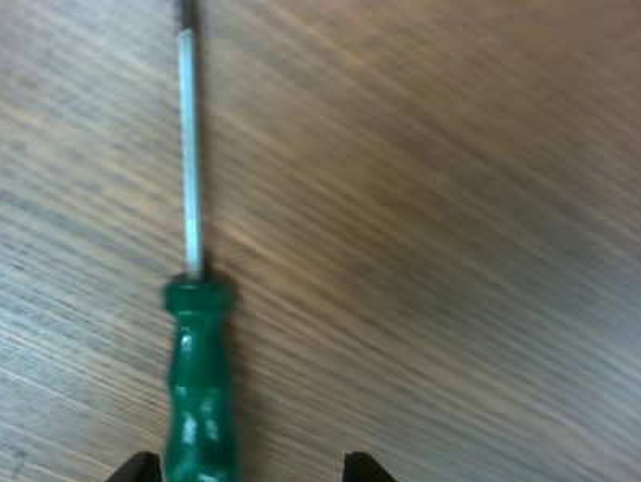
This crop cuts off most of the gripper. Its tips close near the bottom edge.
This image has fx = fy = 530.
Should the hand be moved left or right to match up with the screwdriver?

Left.

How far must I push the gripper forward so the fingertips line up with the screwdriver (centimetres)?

3 cm.

